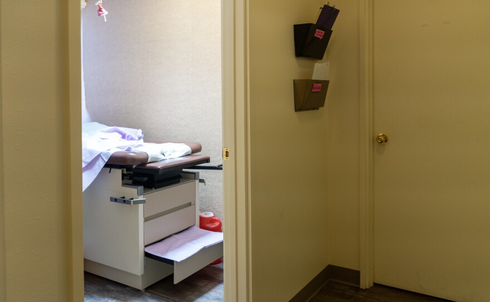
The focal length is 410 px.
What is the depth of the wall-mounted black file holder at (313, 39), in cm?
229.1
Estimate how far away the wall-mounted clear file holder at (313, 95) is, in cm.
238.2
